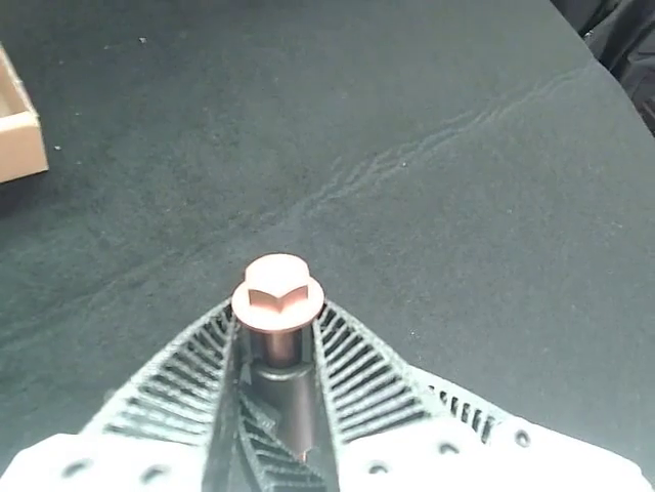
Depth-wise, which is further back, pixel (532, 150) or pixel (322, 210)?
Pixel (532, 150)
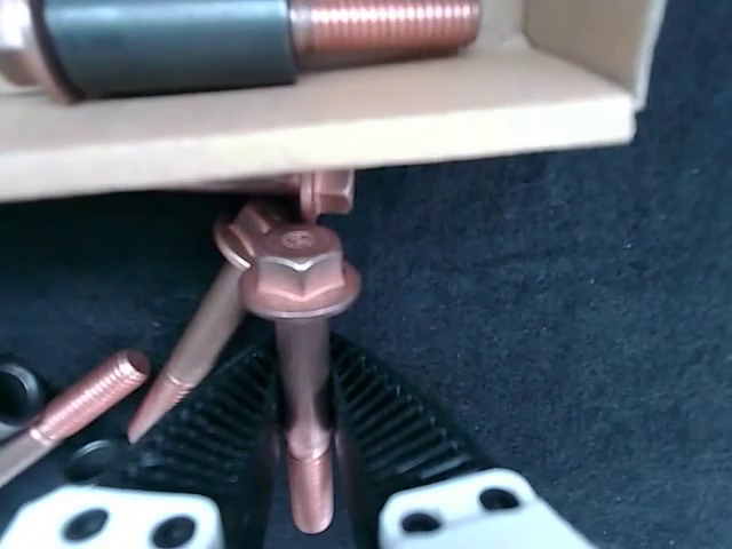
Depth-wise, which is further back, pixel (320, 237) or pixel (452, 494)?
Pixel (320, 237)
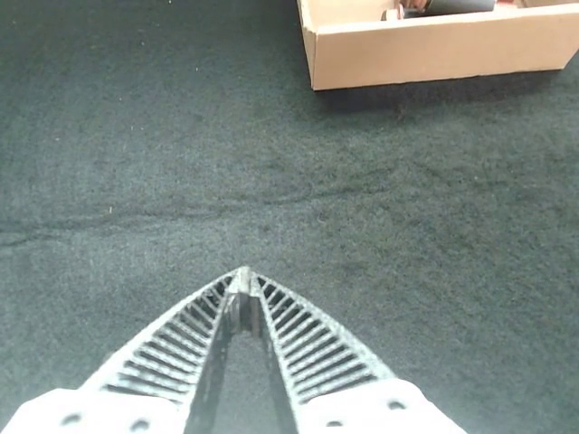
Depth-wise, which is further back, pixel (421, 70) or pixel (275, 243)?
Pixel (421, 70)
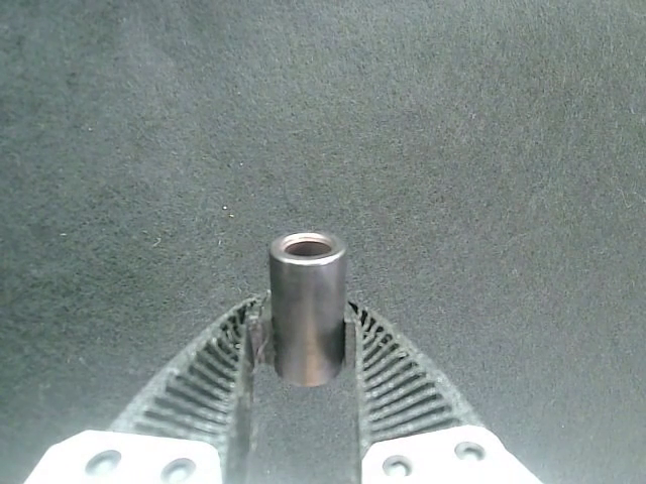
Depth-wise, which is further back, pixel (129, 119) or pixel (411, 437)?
Pixel (129, 119)
